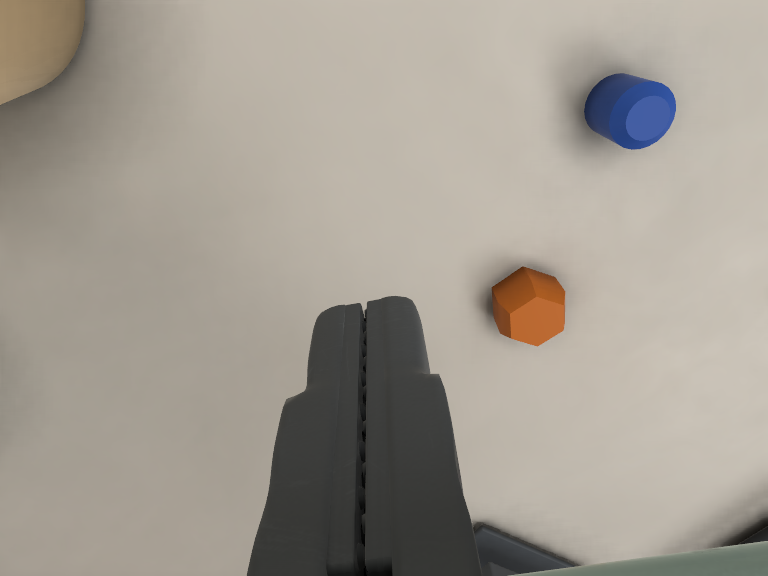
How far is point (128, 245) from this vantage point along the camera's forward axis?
0.739ft

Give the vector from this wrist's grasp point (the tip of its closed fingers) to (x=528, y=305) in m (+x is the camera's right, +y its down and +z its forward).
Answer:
(0.069, 0.011, 0.087)

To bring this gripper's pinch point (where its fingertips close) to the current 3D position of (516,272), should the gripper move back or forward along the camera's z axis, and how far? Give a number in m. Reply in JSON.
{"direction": "forward", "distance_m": 0.102}

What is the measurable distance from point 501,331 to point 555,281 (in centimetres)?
3.5

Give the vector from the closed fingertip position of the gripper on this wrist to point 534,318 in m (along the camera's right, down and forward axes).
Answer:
(0.073, 0.017, 0.091)

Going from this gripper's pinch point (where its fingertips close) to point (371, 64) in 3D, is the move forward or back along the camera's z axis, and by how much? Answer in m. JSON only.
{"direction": "forward", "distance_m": 0.056}

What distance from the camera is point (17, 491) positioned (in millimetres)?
305

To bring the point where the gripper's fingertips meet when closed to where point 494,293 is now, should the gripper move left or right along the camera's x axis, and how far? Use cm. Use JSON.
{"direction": "right", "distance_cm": 5.7}

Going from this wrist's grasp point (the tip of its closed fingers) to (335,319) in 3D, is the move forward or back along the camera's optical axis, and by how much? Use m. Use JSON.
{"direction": "back", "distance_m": 0.032}

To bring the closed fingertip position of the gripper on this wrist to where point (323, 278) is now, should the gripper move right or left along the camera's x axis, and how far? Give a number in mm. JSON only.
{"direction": "left", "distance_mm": 25}

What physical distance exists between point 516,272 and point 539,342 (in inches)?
1.37

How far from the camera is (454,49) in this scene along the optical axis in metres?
0.19

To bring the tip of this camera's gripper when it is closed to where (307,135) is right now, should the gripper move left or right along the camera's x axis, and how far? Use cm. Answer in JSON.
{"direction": "left", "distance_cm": 2.8}

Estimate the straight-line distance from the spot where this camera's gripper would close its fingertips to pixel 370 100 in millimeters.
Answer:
95

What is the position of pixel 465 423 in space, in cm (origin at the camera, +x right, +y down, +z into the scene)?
(4.7, 7.9, 28.7)

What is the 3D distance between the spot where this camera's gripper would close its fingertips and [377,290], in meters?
0.11

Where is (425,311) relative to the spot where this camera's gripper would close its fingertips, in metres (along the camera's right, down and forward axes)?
(0.025, 0.015, 0.113)

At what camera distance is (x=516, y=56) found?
191mm

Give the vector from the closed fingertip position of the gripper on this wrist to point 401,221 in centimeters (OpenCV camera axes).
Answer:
(1.2, -2.7, 8.9)

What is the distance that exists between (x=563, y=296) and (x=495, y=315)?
34 mm
